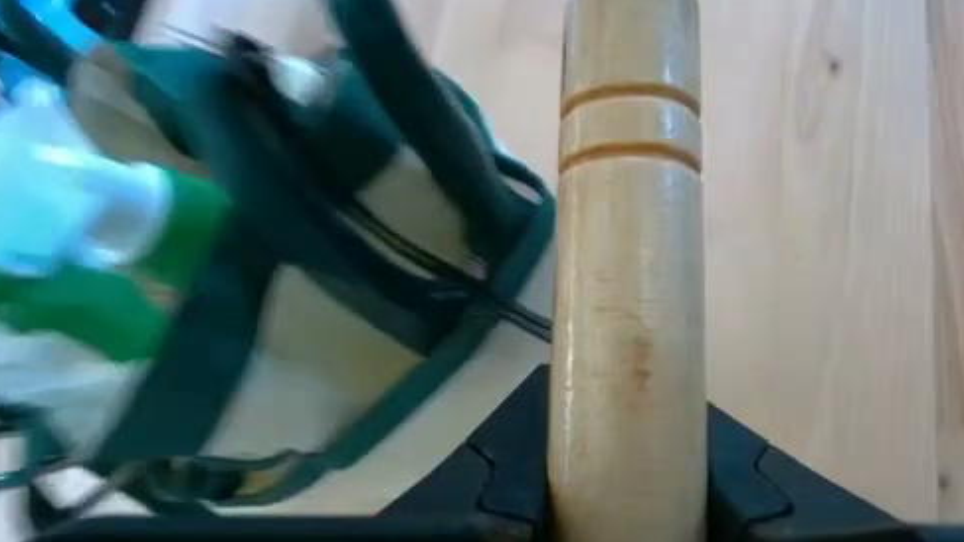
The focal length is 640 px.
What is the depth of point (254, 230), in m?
0.13
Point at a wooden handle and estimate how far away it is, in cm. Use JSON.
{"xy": [626, 388], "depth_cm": 6.6}
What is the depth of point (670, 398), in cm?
6.6
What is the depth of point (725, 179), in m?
0.24
